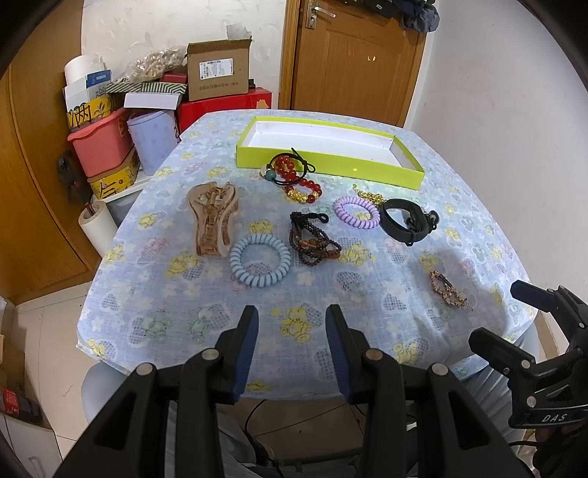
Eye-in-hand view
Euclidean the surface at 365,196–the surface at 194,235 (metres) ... 0.209
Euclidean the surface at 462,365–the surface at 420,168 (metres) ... 0.283
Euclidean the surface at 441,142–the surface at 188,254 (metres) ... 1.546
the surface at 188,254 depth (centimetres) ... 19.6
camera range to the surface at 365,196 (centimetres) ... 27.3
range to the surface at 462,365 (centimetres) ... 14.2
